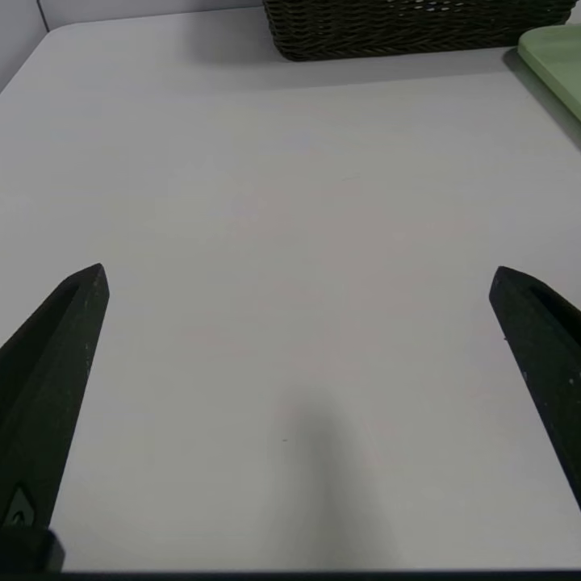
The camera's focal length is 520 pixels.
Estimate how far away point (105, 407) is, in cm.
21.5
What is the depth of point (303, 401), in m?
0.21
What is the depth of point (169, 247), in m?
0.28
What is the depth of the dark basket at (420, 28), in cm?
42.5
